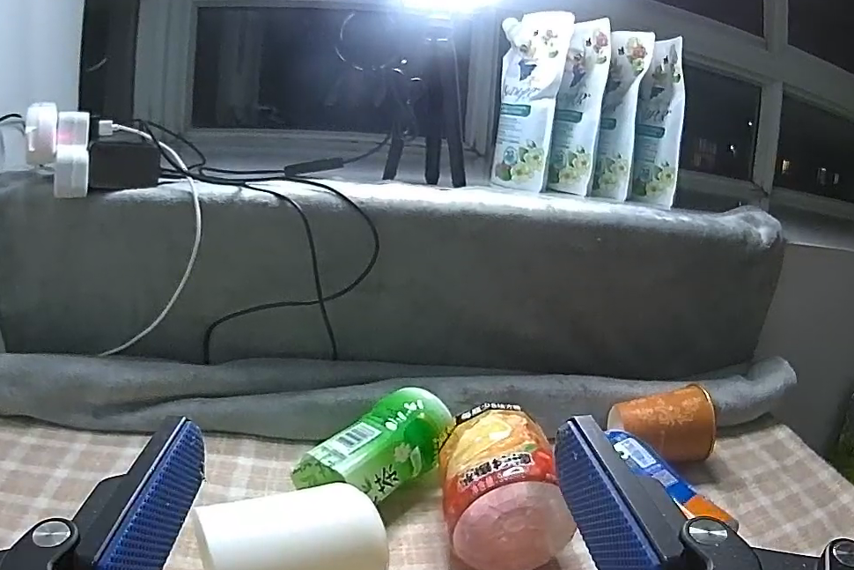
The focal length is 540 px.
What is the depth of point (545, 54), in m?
0.580
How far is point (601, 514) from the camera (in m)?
0.085
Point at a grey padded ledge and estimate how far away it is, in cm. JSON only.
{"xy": [391, 265], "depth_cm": 45.4}
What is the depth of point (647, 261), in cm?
47.2
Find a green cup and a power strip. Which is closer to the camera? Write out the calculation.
Green cup: at (382, 455), depth ≈ 34.7 cm
Power strip: at (74, 151), depth ≈ 39.9 cm
Comparison: 34.7 < 39.9
Answer: green cup
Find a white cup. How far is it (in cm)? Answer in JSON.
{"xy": [294, 556], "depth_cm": 24.4}
